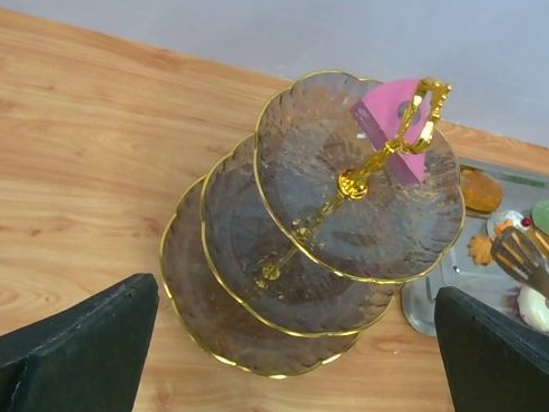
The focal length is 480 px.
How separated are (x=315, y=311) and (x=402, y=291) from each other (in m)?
0.236

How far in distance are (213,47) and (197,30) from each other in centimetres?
3.1

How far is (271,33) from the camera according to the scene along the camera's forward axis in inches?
23.22

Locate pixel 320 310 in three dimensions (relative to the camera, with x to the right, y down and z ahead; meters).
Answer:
(0.036, 0.081, 0.370)

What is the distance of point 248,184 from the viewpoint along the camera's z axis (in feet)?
1.402

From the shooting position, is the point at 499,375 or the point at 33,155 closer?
the point at 499,375

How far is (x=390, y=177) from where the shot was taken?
33.2 cm

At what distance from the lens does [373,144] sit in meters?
0.344

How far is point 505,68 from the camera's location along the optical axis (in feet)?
2.030

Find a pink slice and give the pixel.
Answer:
(391, 127)

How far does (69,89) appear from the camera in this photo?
562 mm

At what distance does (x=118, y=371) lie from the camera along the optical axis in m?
0.119

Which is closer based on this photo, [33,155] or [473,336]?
[473,336]

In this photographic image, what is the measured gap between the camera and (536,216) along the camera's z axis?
27.01 inches

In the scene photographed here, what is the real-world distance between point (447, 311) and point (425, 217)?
0.205m

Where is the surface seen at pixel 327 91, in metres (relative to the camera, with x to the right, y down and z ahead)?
(0.039, -0.082, 0.352)

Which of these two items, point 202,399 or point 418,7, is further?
point 418,7

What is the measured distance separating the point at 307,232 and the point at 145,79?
38.8 cm
